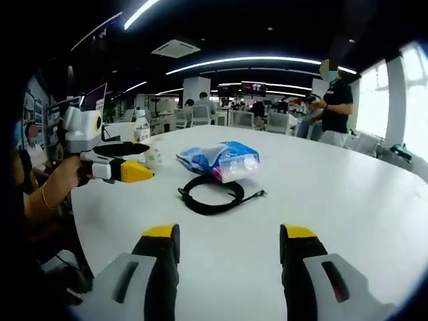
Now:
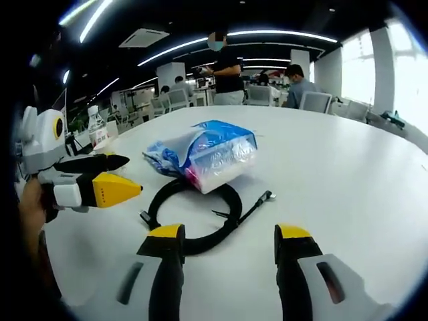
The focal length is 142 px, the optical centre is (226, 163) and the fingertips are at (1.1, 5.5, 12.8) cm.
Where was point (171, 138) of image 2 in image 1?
[205, 148]
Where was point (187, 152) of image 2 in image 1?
[216, 158]
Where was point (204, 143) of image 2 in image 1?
[227, 154]
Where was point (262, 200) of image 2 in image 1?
[257, 194]
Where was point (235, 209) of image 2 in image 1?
[239, 194]
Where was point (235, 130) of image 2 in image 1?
[247, 149]
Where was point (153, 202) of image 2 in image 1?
[186, 186]
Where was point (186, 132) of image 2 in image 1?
[215, 146]
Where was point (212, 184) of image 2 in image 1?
[228, 178]
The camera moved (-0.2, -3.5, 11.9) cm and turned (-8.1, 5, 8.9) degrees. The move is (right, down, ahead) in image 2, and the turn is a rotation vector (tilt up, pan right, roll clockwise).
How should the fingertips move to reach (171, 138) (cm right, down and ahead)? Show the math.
Same point in image 1: (205, 148)
Lens distortion: too large to triangulate
Estimated depth ≈ 19.6 cm
Right of the camera ≈ -8.1 cm
Down from the camera ≈ -3.6 cm
From the fingertips = (right, down, depth) − fingertips = (-8.1, -3.6, 19.6) − (1.1, 5.5, 12.8) = (-9.2, -9.1, 6.8) cm
Between the fingers? no
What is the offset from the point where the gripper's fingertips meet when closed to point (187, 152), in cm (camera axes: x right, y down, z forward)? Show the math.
Same point in image 1: (216, 158)
Lens distortion: small
With the camera's turn undone = (216, 158) rotated by (8.1, -5, -8.9) degrees = (201, 140)
Shift in x = 201 − 187 = 14 px
Pixels from centre = 201 − 226 = -25 px
Depth = (focal length × move right − pixels from centre × move ahead) / shift = (142 × (-0.2) − (-25) × 11.9) / 14 = (-28.4 − (-297.5)) / 14 = 269.1 / 14 = 19.2 cm
Right of the camera = (x − centre x) × depth / focal length = (187 − 226) × 19.2 / 142 = -5.3 cm
Down from the camera = (y − centre y) × depth / focal length = (152 − 163) × 19.2 / 142 = -1.5 cm
From the fingertips = (right, down, depth) − fingertips = (-5.3, -1.5, 19.2) − (1.1, 5.5, 12.8) = (-6.4, -7.0, 6.4) cm
Between the fingers? no
